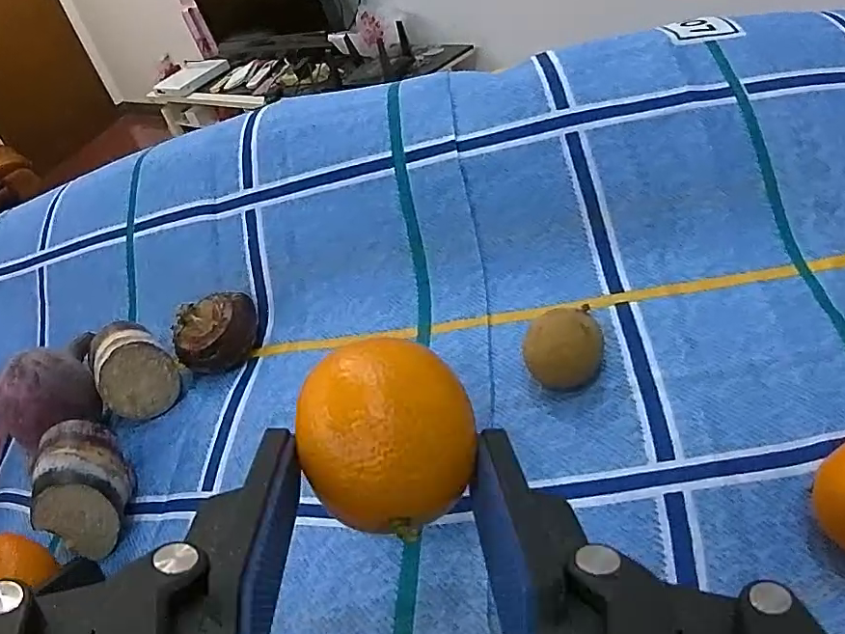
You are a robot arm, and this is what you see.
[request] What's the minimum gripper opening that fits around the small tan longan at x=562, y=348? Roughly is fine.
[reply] Looks like 1 inch.
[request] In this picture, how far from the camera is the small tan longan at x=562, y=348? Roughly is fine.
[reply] 7 inches, roughly.
